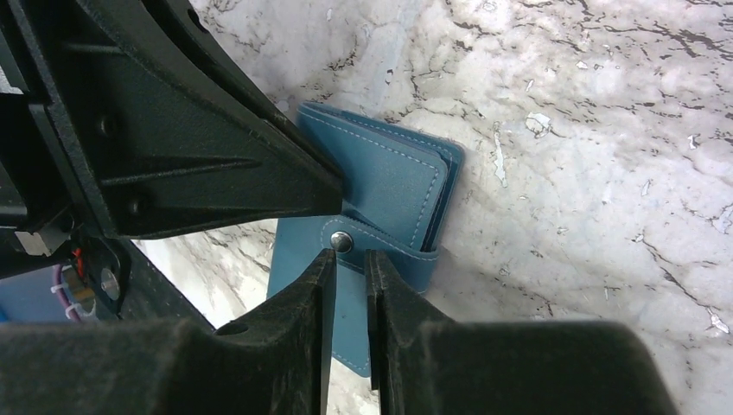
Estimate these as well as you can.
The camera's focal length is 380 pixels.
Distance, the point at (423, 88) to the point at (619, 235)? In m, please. I get 0.086 m.
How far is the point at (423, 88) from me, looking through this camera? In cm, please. Roughly 14.6 cm.
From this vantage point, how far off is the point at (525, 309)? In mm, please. It's roughly 143 mm from the lens.
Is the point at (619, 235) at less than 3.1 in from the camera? No.
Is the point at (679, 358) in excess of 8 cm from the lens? Yes.
